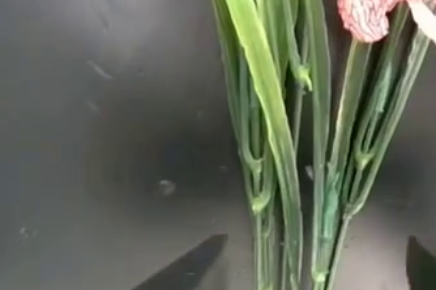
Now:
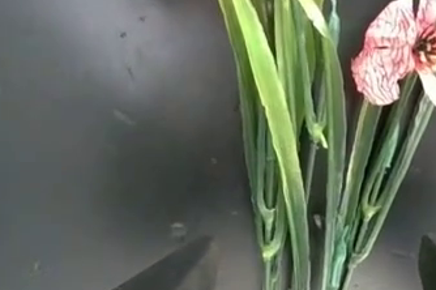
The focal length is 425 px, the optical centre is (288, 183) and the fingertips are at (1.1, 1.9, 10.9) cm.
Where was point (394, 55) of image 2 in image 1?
out of view
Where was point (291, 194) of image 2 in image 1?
[278, 143]
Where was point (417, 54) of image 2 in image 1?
out of view
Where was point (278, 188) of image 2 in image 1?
[264, 137]
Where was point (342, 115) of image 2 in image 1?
[326, 53]
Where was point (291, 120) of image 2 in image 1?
[274, 63]
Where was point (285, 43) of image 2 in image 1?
out of view
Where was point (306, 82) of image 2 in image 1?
[288, 21]
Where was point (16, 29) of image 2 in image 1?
out of view
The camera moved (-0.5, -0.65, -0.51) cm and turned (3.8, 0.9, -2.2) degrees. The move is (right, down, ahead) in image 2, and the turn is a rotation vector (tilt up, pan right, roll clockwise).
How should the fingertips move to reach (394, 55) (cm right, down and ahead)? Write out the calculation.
Same point in image 1: out of view, so can't triangulate
Depth by eye ≈ 10.7 cm
Right of the camera = (x - centre x) × depth / focal length = (394 - 288) × 10.7 / 425 = 2.7 cm
Down from the camera = (y - centre y) × depth / focal length = (55 - 183) × 10.7 / 425 = -3.2 cm
Offset = (right, down, depth) - fingertips = (2.7, -3.2, 10.7) - (1.1, 1.9, 10.9) = (1.6, -5.1, -0.2) cm
If I closed now, would that point be between the fingertips? no
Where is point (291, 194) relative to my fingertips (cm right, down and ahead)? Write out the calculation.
Same point in image 1: (278, 143)
Lens distortion: small
Without the rotation = (278, 143) rotated by (-3.8, -0.9, 2.2) degrees = (272, 171)
Disparity in y = 171 - 194 = -23 px
Pixels from centre = 171 - 183 = -12 px
Depth = (focal length × move down - pixels from centre × move ahead) / disparity = (425 × (-0.65) - (-12) × (-0.51)) / (-23) = (-276.25 - 6.12) / (-23) = -282.37 / (-23) = 12.3 cm
Right of the camera = (x - centre x) × depth / focal length = (291 - 288) × 12.3 / 425 = 0.1 cm
Down from the camera = (y - centre y) × depth / focal length = (194 - 183) × 12.3 / 425 = 0.3 cm
Offset = (right, down, depth) - fingertips = (0.1, 0.3, 12.3) - (1.1, 1.9, 10.9) = (-1.0, -1.6, 1.4) cm
If I closed now, would that point be between the fingertips? no
